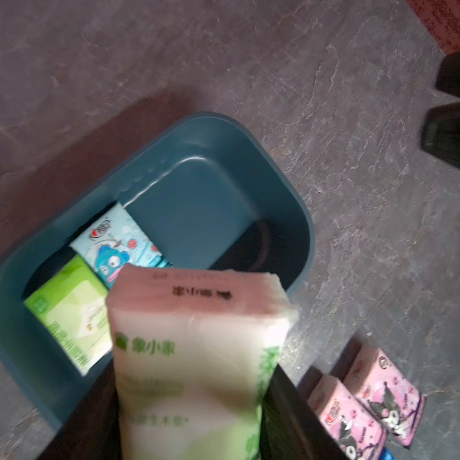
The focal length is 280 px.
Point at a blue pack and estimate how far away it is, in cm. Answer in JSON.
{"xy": [113, 243], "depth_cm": 23.7}
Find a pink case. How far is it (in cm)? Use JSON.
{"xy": [377, 384], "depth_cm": 27.4}
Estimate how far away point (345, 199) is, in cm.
33.7
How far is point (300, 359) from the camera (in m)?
0.29
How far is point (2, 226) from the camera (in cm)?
25.0
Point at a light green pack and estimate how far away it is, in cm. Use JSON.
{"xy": [67, 303], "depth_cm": 21.9}
